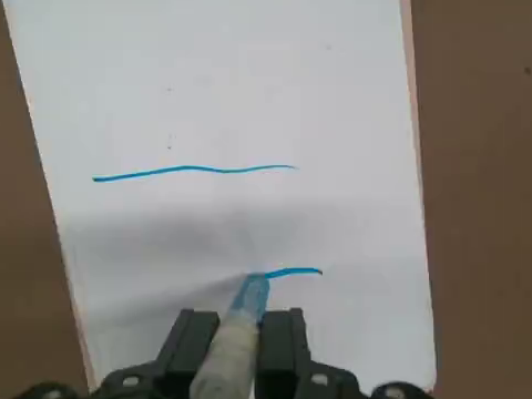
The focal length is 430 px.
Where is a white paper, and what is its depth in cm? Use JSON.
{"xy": [233, 92], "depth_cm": 24.4}
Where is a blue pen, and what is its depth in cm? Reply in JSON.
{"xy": [234, 347], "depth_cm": 11.9}
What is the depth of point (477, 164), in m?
0.283
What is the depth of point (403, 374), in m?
0.291
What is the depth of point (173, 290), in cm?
25.3
